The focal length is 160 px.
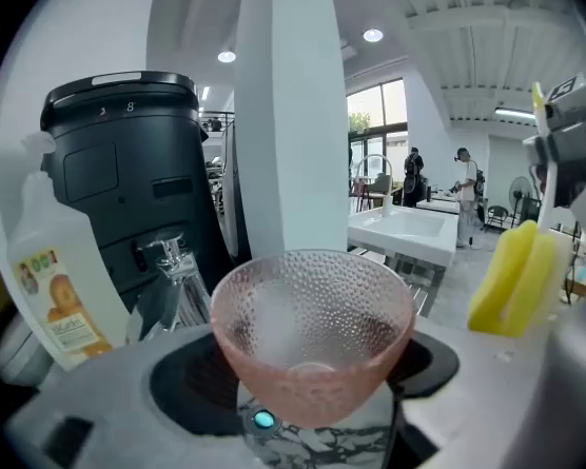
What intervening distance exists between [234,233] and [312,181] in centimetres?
75.1

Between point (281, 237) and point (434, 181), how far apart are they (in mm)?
4669

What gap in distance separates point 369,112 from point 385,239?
560.9 centimetres

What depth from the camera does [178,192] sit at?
418 millimetres

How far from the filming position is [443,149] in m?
2.681

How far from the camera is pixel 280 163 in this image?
0.273m

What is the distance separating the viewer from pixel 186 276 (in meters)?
0.142

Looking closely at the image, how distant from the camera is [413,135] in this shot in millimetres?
3164

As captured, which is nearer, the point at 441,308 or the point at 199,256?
the point at 199,256

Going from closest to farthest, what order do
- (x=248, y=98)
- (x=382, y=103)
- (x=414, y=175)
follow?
1. (x=248, y=98)
2. (x=414, y=175)
3. (x=382, y=103)

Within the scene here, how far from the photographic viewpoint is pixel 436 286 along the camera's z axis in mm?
375

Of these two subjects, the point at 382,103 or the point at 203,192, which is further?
the point at 382,103

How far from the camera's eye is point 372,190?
234.6 centimetres

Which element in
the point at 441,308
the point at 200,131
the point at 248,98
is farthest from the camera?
the point at 441,308

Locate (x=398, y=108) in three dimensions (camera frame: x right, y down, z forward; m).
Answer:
(2.910, -3.655, 3.280)

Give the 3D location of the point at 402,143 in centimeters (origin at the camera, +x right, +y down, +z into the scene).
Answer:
(298.3, -258.2, 353.9)

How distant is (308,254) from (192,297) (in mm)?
147

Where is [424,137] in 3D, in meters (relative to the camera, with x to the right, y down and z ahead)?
(3.299, -2.557, 2.970)

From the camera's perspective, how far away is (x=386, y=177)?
2.312m

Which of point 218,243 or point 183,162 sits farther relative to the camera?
point 218,243

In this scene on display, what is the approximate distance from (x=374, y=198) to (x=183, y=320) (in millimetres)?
2665

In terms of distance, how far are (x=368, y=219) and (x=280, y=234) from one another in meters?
0.627

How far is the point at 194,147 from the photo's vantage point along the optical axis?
1.460ft
